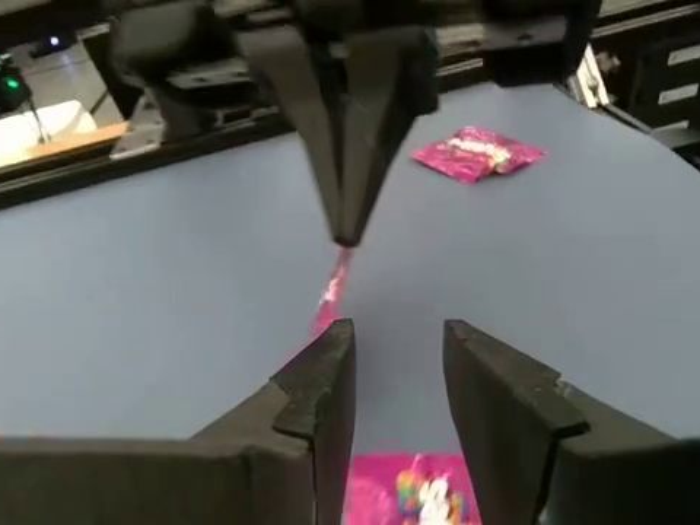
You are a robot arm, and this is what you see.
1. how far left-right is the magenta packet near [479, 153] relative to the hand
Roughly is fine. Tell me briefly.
Close to 84mm right.
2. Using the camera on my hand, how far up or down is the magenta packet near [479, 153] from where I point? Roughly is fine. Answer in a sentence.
Nudge it 12mm up.
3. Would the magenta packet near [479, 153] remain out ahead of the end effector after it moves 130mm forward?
Yes.
